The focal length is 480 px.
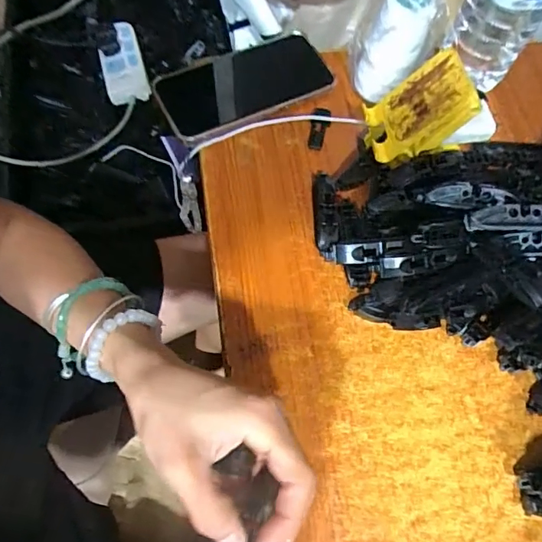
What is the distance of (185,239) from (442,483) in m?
0.345

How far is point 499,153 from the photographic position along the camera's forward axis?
0.460 m

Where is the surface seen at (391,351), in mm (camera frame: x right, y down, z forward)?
(96, 64, 385)

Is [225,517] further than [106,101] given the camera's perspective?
No

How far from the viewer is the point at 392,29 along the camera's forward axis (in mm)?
413

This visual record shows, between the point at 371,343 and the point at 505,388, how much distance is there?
11.0cm

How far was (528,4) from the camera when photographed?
1.344 ft

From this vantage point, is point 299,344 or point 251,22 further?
point 251,22

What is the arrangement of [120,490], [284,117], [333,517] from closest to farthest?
[333,517]
[284,117]
[120,490]

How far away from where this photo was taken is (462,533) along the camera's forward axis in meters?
0.335

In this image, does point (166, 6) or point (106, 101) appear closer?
point (106, 101)

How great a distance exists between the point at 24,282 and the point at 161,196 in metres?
0.447

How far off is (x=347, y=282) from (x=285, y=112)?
0.586 ft

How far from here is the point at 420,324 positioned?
0.363 metres

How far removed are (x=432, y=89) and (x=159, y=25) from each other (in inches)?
31.23

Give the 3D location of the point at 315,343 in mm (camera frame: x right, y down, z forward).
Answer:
(35, 57, 381)

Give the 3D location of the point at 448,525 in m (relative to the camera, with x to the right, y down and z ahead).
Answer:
(0.124, 0.177, 0.336)

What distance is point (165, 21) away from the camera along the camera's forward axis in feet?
3.303

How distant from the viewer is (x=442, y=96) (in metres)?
0.389

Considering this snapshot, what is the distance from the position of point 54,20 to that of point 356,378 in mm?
933

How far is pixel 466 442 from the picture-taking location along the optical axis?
360mm

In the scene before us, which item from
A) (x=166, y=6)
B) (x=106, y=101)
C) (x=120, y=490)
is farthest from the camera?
(x=166, y=6)

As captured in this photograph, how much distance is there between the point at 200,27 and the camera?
1011 millimetres
